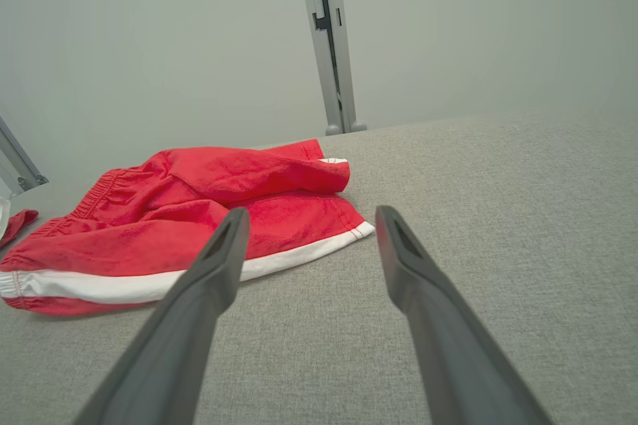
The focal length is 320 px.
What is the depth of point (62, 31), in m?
0.789
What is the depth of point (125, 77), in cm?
84.0
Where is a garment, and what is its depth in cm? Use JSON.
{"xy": [103, 259], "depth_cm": 26.5}
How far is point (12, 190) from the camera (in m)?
0.919
